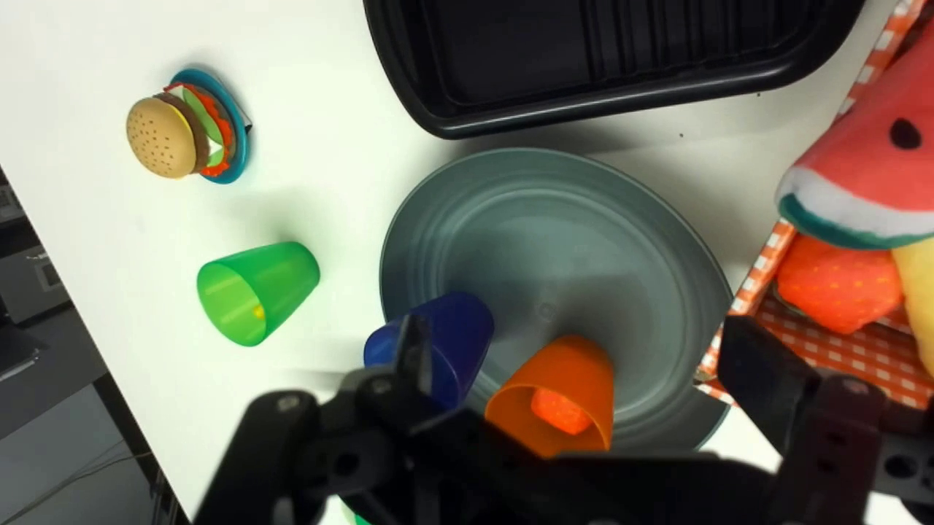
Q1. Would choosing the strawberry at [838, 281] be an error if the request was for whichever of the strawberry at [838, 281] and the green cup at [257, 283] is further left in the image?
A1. Yes

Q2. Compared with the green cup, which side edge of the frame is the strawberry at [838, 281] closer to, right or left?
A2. Right

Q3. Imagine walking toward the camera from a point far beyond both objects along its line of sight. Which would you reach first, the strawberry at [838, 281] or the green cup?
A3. The green cup

